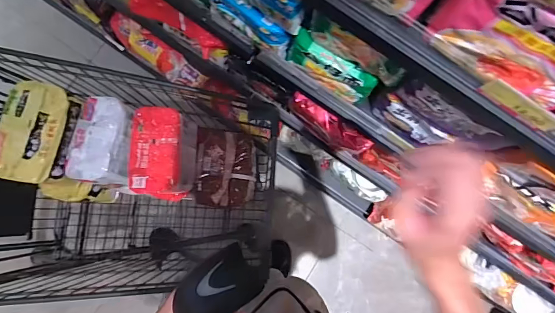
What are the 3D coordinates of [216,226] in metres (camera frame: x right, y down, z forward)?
(-0.170, 0.194, 1.007)

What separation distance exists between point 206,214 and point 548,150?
0.77 m

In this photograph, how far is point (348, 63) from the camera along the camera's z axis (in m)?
0.61

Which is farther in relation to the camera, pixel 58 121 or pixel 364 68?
pixel 58 121

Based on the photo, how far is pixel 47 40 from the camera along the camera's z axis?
1.50m

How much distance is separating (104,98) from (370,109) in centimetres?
55.6

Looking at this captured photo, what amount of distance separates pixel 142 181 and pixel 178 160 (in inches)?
3.36

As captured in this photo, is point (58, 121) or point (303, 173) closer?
point (58, 121)

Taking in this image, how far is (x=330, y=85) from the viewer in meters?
0.69

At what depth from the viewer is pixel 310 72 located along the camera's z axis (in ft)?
2.20

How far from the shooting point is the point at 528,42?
356 millimetres

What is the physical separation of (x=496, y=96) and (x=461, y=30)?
3.83 inches

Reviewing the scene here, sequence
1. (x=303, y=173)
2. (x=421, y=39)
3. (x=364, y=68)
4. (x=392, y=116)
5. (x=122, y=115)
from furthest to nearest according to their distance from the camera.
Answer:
(x=303, y=173) > (x=122, y=115) > (x=392, y=116) > (x=364, y=68) > (x=421, y=39)

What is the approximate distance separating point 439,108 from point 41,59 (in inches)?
26.76

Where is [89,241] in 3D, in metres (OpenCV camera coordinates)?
(-0.508, 0.230, 0.986)

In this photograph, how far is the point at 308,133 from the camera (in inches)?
40.86

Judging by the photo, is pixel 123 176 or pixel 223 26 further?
pixel 123 176

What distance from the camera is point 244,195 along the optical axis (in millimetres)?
864

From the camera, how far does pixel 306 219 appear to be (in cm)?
143.8

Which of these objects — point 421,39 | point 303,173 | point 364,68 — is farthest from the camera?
point 303,173

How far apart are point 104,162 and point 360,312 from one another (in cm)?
107.2

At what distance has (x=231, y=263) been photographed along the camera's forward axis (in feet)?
1.38

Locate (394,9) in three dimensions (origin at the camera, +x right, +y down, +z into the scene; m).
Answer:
(0.134, -0.169, 0.418)
